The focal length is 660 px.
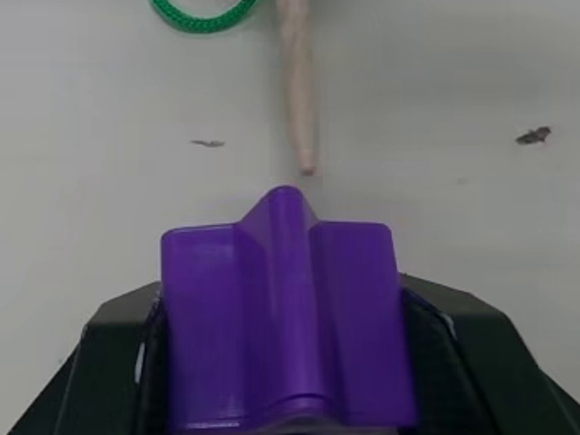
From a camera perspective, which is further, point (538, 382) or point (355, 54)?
point (355, 54)

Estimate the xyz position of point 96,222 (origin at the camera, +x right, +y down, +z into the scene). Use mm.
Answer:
(-33, 1, 111)

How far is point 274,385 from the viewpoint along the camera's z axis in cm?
7.2

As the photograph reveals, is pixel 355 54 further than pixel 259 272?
Yes

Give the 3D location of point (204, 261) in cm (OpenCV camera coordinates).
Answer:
(-1.1, 0.6, 8.6)

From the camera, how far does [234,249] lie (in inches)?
3.41

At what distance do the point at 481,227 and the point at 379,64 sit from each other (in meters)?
0.037

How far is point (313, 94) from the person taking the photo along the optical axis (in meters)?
0.121

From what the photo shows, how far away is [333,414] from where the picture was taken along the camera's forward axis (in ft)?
0.238

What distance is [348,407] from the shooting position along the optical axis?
77 mm

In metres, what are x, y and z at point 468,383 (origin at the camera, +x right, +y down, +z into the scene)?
(0.018, 0.017, 0.068)

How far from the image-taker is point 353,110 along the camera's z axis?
4.87 inches

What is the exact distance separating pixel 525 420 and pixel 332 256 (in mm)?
32

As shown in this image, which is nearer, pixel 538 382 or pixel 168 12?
pixel 538 382

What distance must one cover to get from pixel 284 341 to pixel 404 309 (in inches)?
0.75

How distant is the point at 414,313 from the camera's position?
0.268ft

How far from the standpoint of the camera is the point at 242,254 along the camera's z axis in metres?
0.086

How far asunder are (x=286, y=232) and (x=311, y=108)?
0.144 ft

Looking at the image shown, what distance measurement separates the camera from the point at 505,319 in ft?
0.251
